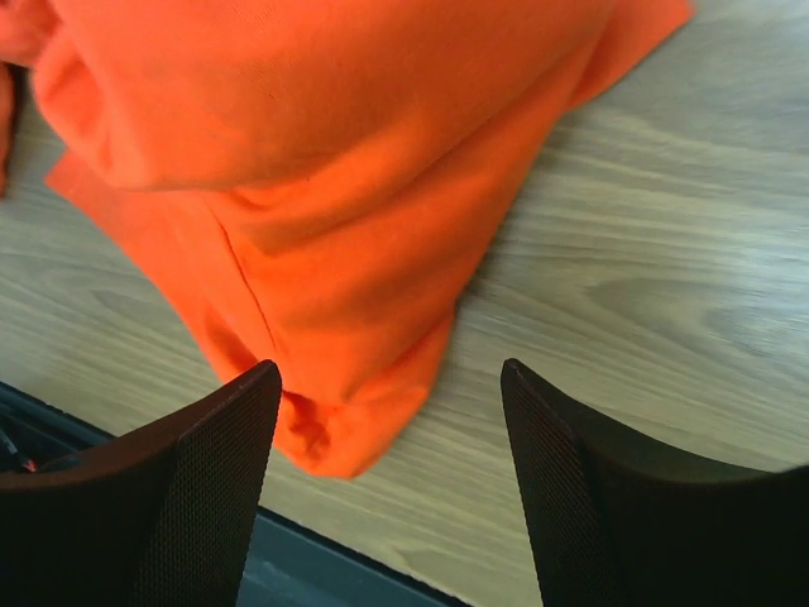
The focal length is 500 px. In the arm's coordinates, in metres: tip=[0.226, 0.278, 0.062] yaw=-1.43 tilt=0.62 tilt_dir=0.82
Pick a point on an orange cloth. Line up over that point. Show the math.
Orange cloth: at (310, 165)
Going straight down, the gripper lands at: (425, 331)
Gap right in the picture ≈ -0.018 m
Gap up in the picture ≈ 0.060 m
Picture right, in the arm's axes = (cos(yaw), sin(yaw)) = (cos(-1.43), sin(-1.43)) = (0.140, -0.990)
Picture up, in the arm's axes = (-sin(yaw), cos(yaw)) = (0.990, 0.140)
Move = gap right × picture right + gap up × picture up = -0.018 × (0.140, -0.990) + 0.060 × (0.990, 0.140) = (0.057, 0.026) m
Target = tip + move = (0.226, 0.278) + (0.057, 0.026) = (0.283, 0.304) m
Length of the move = √(0.057² + 0.026²) = 0.063 m
Lined up already (within 0.02 m)? 0.063 ≥ 0.02, so no
